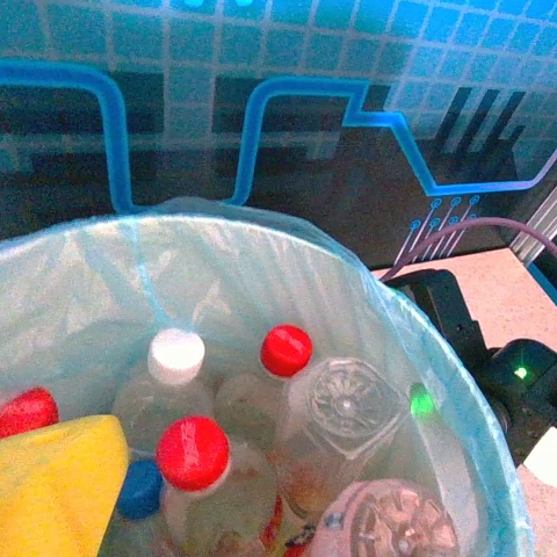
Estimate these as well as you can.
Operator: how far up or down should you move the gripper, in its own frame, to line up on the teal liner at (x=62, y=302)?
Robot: Shift 0.035m down.
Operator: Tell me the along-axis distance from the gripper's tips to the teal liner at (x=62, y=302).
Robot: About 0.116m.
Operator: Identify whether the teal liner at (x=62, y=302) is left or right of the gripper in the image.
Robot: Should be left.
